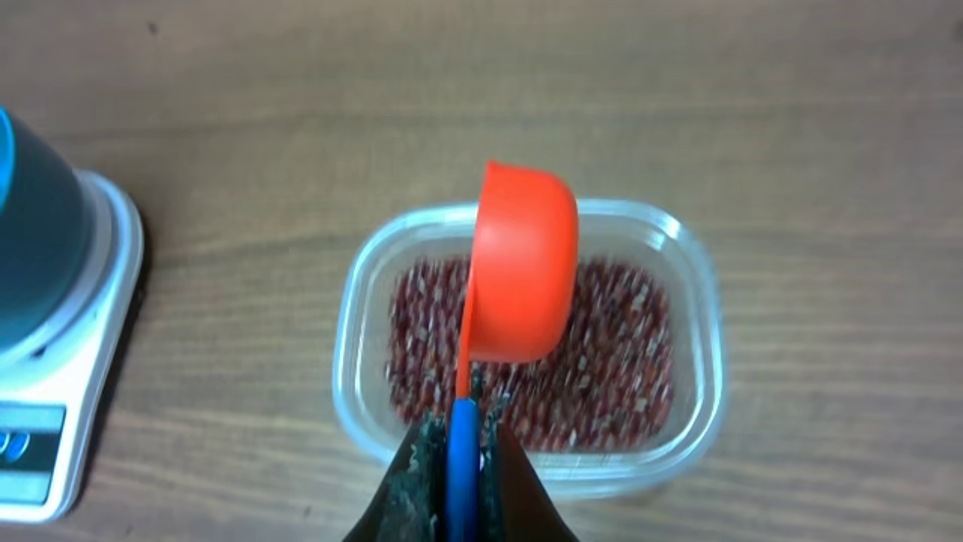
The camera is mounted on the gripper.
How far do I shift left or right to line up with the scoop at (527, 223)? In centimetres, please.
Right: 1.3 cm.
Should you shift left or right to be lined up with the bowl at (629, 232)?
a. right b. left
a.
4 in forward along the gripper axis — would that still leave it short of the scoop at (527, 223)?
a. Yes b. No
b.
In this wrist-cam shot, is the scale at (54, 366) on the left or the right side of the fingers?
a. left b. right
a.
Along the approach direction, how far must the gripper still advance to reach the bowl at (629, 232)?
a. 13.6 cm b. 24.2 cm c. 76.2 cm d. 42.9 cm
a.
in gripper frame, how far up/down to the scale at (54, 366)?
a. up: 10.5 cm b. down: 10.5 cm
b.
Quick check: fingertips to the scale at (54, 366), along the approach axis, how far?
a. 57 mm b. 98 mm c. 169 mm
c.
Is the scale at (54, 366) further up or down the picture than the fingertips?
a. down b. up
b.
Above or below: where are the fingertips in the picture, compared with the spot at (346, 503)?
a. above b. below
a.
